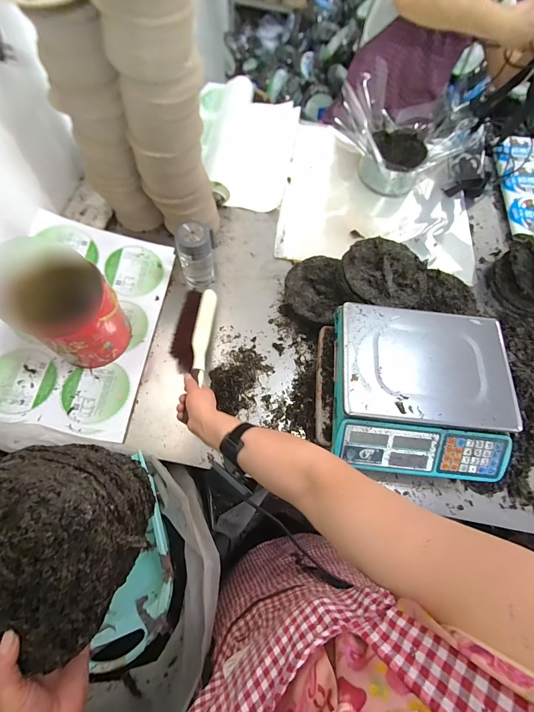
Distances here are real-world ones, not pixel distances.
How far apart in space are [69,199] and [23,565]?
861 millimetres

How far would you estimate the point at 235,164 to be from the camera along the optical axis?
3.179ft

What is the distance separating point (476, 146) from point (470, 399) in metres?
1.454

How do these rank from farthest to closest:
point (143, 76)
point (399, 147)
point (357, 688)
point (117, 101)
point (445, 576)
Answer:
point (399, 147), point (117, 101), point (143, 76), point (445, 576), point (357, 688)

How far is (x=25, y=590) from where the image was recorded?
30.6 cm

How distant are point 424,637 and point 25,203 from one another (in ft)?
3.098

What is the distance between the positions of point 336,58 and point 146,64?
1562 millimetres

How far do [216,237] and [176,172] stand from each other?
0.747 feet

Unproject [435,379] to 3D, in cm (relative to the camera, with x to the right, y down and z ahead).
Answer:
(31.0, 4.3, 58.1)

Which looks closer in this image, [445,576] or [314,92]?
[445,576]

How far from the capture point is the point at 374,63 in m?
0.886

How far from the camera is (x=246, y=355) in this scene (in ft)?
2.478

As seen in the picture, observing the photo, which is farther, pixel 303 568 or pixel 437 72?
pixel 437 72

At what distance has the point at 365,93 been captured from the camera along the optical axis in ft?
3.043

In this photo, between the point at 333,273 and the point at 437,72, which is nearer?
the point at 333,273

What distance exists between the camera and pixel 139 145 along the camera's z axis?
0.621 m

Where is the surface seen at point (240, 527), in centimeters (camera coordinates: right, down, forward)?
(-6.3, 41.0, 75.8)

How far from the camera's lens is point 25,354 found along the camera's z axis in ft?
2.289

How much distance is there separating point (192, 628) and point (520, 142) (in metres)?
1.625

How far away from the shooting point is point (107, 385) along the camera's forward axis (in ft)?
2.269

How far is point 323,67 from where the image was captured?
5.557 feet

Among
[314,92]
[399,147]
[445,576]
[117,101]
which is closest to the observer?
[445,576]

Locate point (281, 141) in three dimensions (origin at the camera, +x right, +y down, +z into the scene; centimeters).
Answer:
(4.7, -68.8, 101.9)
